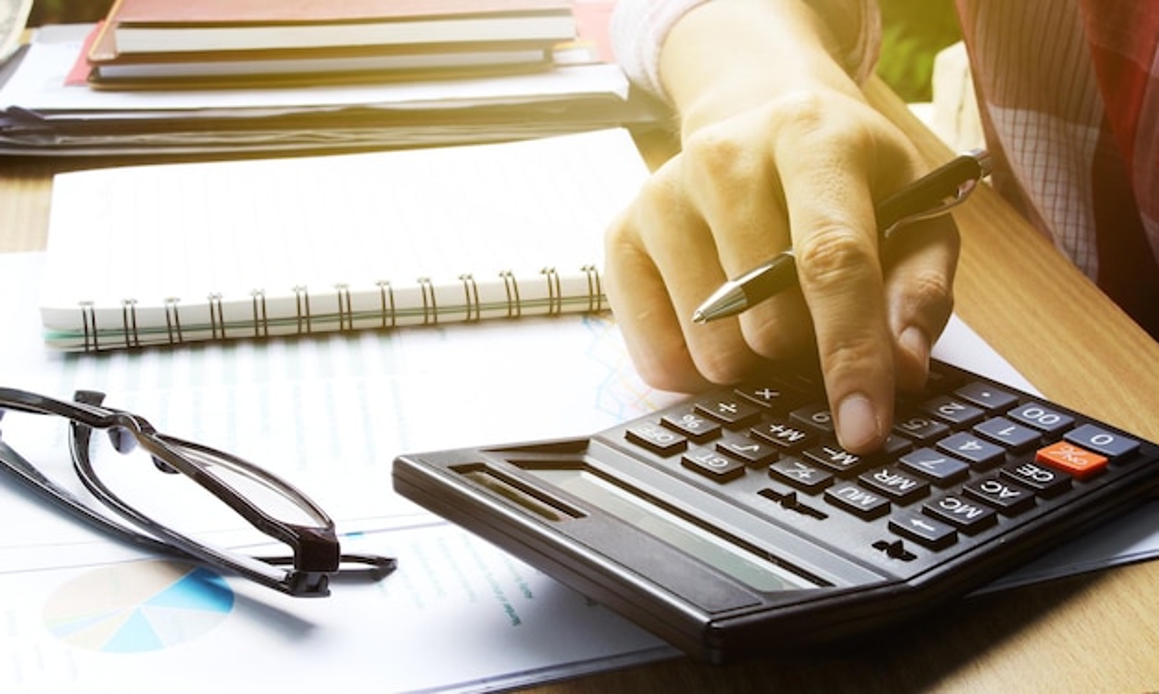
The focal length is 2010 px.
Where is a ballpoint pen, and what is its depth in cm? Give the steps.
Position in the image: (889, 221)
Edge pixels: (693, 317), (989, 161)
Span in the image = sqrt((989 - 693)**2 + (317 - 161)**2) = 335 px
Physical span ~ 10.0 cm
Distance from the camera = focal length * physical span / span in the image = 2010 * 10.0 / 335 = 60.0 cm
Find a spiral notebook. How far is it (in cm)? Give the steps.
Position in the image: (330, 241)
Edge pixels: (47, 269), (635, 191)
Span in the image = sqrt((635 - 47)**2 + (269 - 191)**2) = 593 px
Physical span ~ 20.0 cm
Distance from the camera = focal length * physical span / span in the image = 2010 * 20.0 / 593 = 67.8 cm
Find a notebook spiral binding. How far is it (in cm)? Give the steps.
Position in the image: (345, 309)
Edge pixels: (82, 328), (600, 287)
Span in the image = sqrt((600 - 82)**2 + (328 - 287)**2) = 520 px
Physical span ~ 16.4 cm
Distance from the camera = focal length * physical span / span in the image = 2010 * 16.4 / 520 = 63.4 cm
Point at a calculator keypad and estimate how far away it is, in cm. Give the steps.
Position in the image: (898, 483)
Edge pixels: (632, 446), (1135, 454)
Span in the image = sqrt((1135 - 632)**2 + (454 - 446)**2) = 503 px
Physical span ~ 13.2 cm
Distance from the camera = focal length * physical span / span in the image = 2010 * 13.2 / 503 = 52.7 cm
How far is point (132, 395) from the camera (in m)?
0.595
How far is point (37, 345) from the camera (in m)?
0.622
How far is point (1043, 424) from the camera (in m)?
0.543
